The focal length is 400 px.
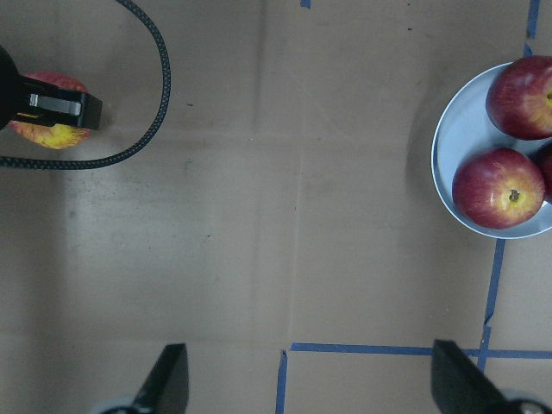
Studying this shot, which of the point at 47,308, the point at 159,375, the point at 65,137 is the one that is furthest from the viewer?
the point at 47,308

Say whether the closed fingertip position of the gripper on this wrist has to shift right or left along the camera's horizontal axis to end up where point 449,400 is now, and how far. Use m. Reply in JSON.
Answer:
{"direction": "right", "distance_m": 0.044}

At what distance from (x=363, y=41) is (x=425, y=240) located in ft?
0.736

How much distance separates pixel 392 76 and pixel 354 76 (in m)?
0.041

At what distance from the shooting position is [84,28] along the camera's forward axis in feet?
1.311

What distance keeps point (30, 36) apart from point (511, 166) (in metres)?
0.485

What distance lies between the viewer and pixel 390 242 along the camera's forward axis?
0.447 m

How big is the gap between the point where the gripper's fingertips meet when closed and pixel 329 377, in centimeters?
34.9

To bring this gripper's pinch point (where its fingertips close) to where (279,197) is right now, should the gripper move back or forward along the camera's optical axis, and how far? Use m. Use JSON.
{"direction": "forward", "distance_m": 0.275}

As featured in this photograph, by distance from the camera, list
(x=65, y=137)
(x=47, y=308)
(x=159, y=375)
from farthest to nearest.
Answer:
1. (x=47, y=308)
2. (x=65, y=137)
3. (x=159, y=375)

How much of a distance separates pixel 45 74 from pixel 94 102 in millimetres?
83

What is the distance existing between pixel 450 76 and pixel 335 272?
244 millimetres

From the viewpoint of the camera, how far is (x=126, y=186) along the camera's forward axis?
1.405ft

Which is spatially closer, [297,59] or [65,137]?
[65,137]

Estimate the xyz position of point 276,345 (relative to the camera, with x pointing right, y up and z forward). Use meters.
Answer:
(-0.006, -0.165, 0.465)

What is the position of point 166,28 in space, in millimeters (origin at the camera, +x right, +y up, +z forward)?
(-115, 177, 402)

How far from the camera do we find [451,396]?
0.128 metres

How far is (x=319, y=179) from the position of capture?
432mm

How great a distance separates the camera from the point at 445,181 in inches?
16.82

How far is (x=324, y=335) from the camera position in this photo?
46.4 centimetres

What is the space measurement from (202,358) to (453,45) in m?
0.441

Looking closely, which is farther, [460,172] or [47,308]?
[47,308]

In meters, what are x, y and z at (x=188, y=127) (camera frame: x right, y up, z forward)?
(-0.098, 0.081, 0.419)

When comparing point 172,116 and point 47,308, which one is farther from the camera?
point 47,308

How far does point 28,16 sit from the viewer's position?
0.396m

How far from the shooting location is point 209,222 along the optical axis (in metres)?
0.437

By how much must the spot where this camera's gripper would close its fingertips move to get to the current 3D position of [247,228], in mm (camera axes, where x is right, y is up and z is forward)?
(-48, 33, 280)
